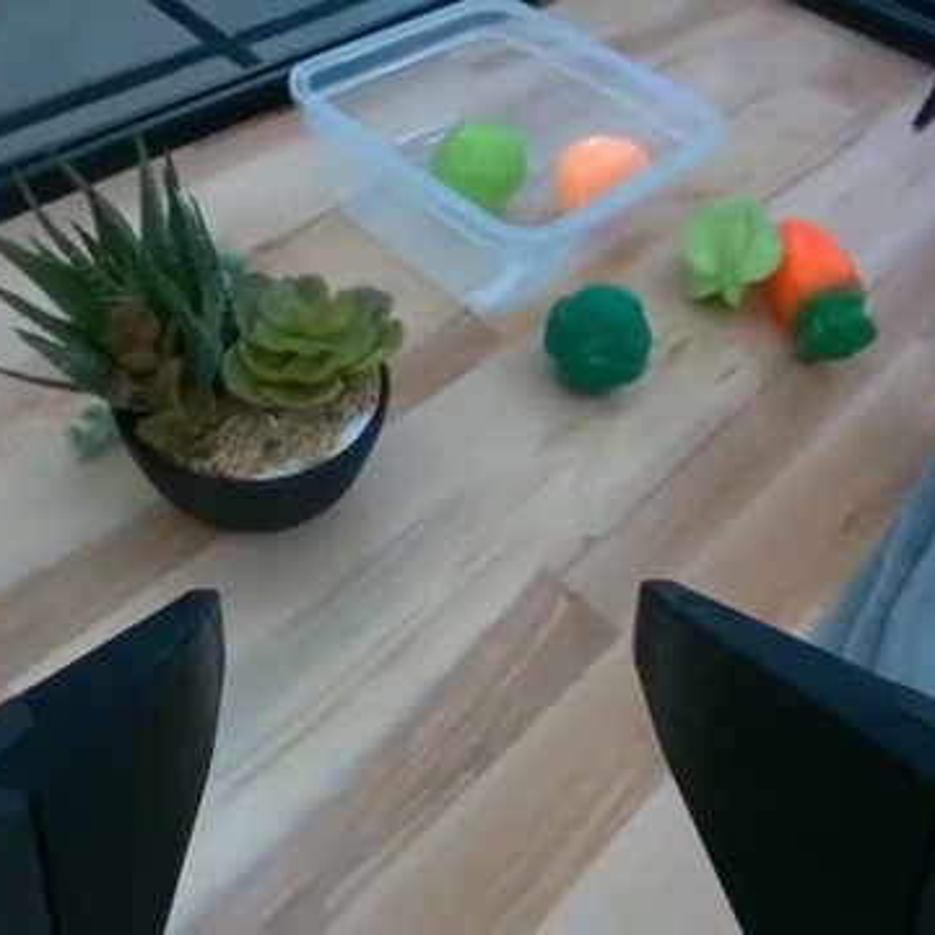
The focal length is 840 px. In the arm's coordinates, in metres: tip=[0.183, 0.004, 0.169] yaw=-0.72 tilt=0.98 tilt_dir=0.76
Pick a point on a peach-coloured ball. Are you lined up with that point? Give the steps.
Peach-coloured ball: at (603, 159)
Where the gripper would land if it went straight down: (307, 889)
Offset right in the image ≈ 0.138 m
Offset up in the image ≈ 0.333 m
Image right, in the arm's axes = (cos(yaw), sin(yaw)) = (cos(-0.72), sin(-0.72)) = (0.752, -0.659)
Image up, in the arm's axes = (-sin(yaw), cos(yaw)) = (0.659, 0.752)
Move = offset right · image right + offset up · image up = 0.138 · (0.752, -0.659) + 0.333 · (0.659, 0.752) = (0.323, 0.159) m
New position = tip + move = (0.183, 0.004) + (0.323, 0.159) = (0.506, 0.163) m
Distance to move = √(0.323² + 0.159²) = 0.360 m
Lined up (within 0.02 m)? 0.360 ≥ 0.02, so no
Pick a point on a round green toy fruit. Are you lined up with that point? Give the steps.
Round green toy fruit: at (596, 338)
Where the gripper would land if it went straight down: (307, 889)
Offset right in the image ≈ 0.117 m
Offset up in the image ≈ 0.214 m
Image right, in the arm's axes = (cos(yaw), sin(yaw)) = (cos(-0.72), sin(-0.72)) = (0.752, -0.659)
Image up, in the arm's axes = (-sin(yaw), cos(yaw)) = (0.659, 0.752)
Move = offset right · image right + offset up · image up = 0.117 · (0.752, -0.659) + 0.214 · (0.659, 0.752) = (0.229, 0.084) m
New position = tip + move = (0.183, 0.004) + (0.229, 0.084) = (0.412, 0.088) m
Distance to move = √(0.229² + 0.084²) = 0.244 m
Lined up (within 0.02 m)? 0.244 ≥ 0.02, so no
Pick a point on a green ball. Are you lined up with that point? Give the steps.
Green ball: at (481, 167)
Where the gripper would land if it went straight down: (307, 889)
Offset right in the image ≈ 0.078 m
Offset up in the image ≈ 0.334 m
Image right, in the arm's axes = (cos(yaw), sin(yaw)) = (cos(-0.72), sin(-0.72)) = (0.752, -0.659)
Image up, in the arm's axes = (-sin(yaw), cos(yaw)) = (0.659, 0.752)
Move = offset right · image right + offset up · image up = 0.078 · (0.752, -0.659) + 0.334 · (0.659, 0.752) = (0.279, 0.200) m
New position = tip + move = (0.183, 0.004) + (0.279, 0.200) = (0.462, 0.204) m
Distance to move = √(0.279² + 0.200²) = 0.343 m
Lined up (within 0.02 m)? 0.343 ≥ 0.02, so no
